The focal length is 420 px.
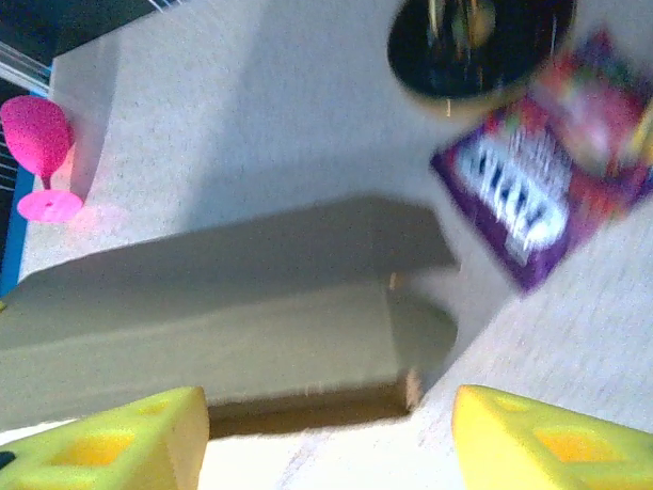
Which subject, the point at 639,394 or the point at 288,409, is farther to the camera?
the point at 288,409

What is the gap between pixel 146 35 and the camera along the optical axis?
1.990ft

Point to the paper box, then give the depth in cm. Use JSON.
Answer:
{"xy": [216, 312], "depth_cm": 20.7}

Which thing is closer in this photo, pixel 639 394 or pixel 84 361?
pixel 84 361

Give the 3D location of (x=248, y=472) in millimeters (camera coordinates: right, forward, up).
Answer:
(-77, 401, -222)

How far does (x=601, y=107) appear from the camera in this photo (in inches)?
11.43

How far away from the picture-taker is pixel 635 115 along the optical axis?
282mm

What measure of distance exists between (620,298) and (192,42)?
1.834 feet

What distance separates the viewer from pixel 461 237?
351mm

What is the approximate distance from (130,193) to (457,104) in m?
0.428

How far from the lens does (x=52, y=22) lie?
635 mm

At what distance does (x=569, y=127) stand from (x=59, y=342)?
1.157 feet

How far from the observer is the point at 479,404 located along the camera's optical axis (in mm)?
79

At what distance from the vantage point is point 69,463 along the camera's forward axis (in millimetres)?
68

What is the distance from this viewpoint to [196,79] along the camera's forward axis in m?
0.539

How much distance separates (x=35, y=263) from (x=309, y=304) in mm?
620

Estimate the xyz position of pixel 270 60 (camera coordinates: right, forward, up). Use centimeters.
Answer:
(-6.5, 48.7, 21.4)

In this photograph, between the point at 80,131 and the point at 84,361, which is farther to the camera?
the point at 80,131
